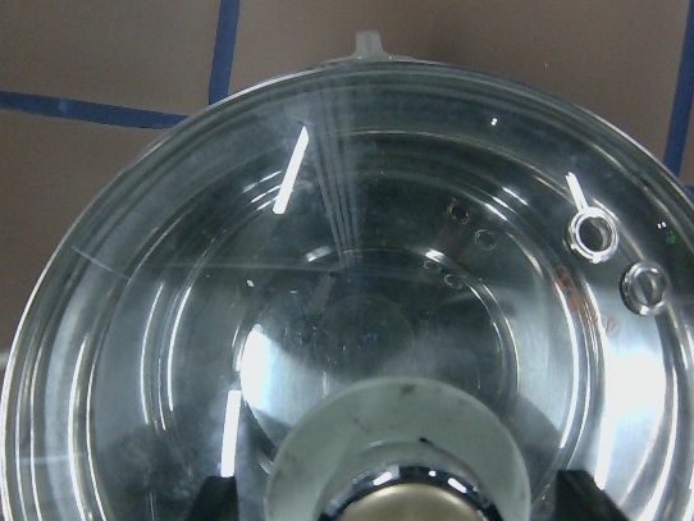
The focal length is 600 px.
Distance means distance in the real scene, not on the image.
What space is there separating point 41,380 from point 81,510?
0.141ft

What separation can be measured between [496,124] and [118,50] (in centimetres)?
21.0

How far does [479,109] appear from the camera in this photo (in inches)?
7.25

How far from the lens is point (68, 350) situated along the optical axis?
0.600ft

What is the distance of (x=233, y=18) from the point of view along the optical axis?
12.00 inches

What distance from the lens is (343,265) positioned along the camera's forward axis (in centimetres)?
21.5

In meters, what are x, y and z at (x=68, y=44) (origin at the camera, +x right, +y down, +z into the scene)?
(-0.141, -0.109, 0.304)

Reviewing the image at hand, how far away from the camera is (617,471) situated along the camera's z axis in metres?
0.20

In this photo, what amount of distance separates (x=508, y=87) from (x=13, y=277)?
0.26 meters

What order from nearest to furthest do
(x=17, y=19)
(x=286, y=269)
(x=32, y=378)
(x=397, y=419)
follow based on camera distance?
(x=397, y=419) < (x=32, y=378) < (x=286, y=269) < (x=17, y=19)

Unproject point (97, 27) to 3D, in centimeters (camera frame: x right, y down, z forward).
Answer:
(-12.6, -11.8, 30.4)

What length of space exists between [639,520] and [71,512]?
0.18 metres

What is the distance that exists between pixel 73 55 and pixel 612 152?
0.26 meters

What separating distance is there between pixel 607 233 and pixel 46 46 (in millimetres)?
279

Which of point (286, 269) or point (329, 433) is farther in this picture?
point (286, 269)

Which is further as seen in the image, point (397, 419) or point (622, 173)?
point (622, 173)

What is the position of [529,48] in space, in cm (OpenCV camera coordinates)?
(9.3, -10.9, 30.7)

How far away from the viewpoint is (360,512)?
0.13 m

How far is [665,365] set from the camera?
195 mm

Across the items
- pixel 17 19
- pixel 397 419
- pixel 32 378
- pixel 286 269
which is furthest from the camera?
pixel 17 19

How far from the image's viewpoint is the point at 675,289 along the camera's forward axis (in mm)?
188

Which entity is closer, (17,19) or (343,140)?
(343,140)

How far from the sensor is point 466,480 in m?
0.13
